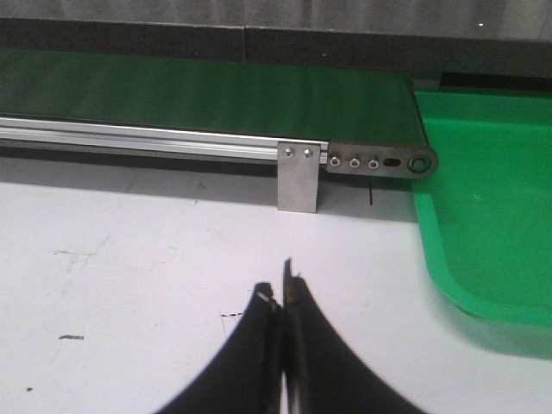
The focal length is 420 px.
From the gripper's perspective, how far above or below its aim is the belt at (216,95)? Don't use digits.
Up: two centimetres
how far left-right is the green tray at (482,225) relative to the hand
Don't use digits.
Right: seventeen centimetres
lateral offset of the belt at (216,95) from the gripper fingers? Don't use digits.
Left: six centimetres
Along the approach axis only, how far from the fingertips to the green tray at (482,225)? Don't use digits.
Twenty-two centimetres
